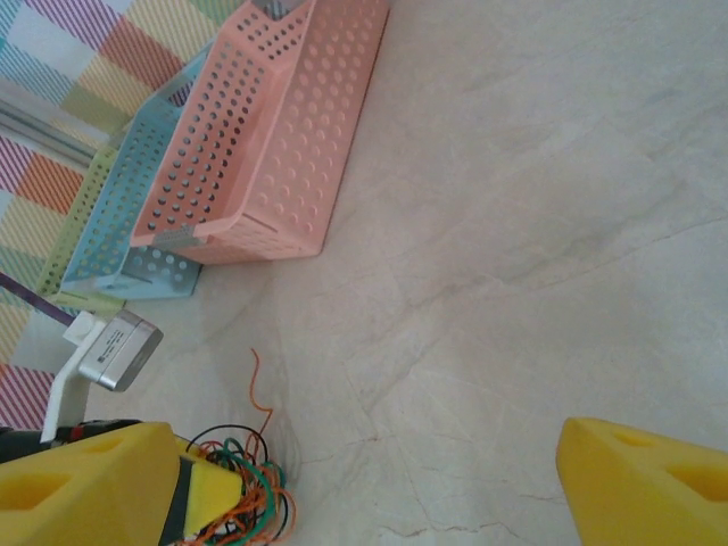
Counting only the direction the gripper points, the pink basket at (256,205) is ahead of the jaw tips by 228 millimeters.
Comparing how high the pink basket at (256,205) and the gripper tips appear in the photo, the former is higher.
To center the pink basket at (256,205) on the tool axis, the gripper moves 73 millimeters left and 20 millimeters down.
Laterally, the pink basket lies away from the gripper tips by 73 millimeters left.
